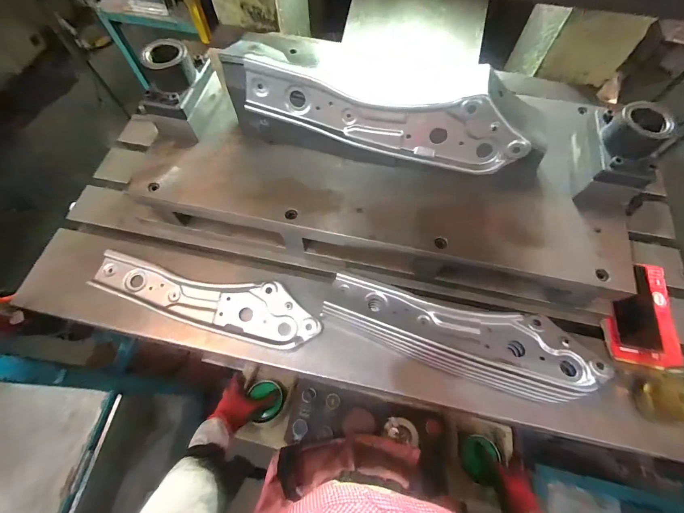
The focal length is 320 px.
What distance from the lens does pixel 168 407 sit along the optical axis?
4.359ft

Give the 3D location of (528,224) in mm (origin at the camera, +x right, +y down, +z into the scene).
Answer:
(305, -52, 525)

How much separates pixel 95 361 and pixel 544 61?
4.204 feet

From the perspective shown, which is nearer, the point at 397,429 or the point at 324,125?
the point at 324,125

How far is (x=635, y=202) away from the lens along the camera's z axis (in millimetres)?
676

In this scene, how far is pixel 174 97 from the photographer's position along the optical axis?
20.65 inches

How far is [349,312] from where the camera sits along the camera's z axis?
54.5cm

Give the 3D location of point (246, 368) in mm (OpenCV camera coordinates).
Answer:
(-205, 240, 685)

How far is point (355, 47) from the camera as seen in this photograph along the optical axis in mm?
981

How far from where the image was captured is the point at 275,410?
0.63 m

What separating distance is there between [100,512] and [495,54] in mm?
1777

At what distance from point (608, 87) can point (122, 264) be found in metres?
2.04

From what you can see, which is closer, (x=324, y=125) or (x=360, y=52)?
(x=324, y=125)

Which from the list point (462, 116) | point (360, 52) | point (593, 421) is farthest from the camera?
point (360, 52)

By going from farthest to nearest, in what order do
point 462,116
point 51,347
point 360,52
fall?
point 360,52 → point 51,347 → point 462,116

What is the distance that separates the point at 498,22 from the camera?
1.00 meters

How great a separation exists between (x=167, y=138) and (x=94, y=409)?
2.173 ft

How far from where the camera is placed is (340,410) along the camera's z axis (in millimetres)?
647

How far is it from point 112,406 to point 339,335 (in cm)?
61.8

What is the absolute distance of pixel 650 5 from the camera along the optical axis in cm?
29.3

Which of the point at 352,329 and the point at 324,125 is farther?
the point at 352,329

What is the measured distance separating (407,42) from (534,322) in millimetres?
950

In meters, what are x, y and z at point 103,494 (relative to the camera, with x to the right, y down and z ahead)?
(-0.648, 0.646, 0.872)
